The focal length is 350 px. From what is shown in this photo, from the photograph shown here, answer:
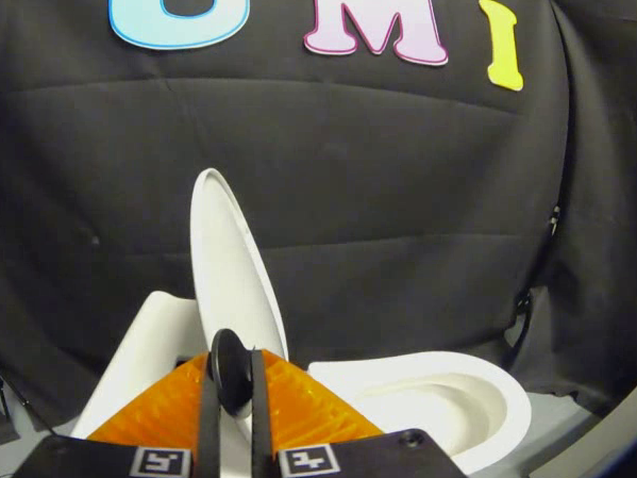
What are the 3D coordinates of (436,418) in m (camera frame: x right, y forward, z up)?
(0.272, 0.611, -0.426)

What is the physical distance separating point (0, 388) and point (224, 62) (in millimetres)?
1240

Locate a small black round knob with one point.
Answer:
(230,364)

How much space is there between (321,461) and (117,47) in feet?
2.40

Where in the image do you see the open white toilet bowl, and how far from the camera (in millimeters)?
[451,406], 627 millimeters

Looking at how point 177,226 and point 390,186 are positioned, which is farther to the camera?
point 390,186

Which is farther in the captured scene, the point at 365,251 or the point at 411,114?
the point at 365,251

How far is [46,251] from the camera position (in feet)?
1.93

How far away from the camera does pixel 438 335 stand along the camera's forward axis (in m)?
1.03

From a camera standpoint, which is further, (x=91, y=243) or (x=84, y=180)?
(x=91, y=243)

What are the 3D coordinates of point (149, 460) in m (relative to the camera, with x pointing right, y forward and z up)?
(-0.034, 0.059, -0.061)

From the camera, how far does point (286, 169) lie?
686mm

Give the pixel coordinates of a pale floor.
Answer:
[547,447]

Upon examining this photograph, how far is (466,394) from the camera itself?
616mm

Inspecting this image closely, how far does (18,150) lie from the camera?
0.48 m

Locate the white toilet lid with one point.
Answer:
(228, 257)

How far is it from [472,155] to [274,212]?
53.8 centimetres

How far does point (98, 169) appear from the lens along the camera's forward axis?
0.56 metres

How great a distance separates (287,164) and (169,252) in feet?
1.05

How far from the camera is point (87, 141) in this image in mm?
533

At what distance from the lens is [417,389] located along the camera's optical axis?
0.64 metres
